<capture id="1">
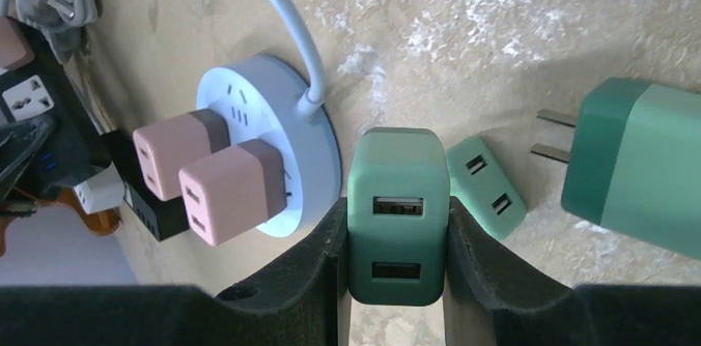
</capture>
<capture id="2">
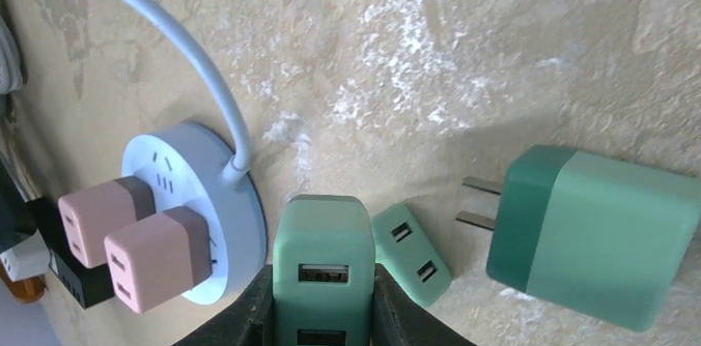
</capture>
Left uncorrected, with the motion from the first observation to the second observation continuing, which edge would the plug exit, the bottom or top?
Bottom.
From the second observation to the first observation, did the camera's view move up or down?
Down.
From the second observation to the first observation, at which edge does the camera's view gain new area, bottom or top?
Bottom.
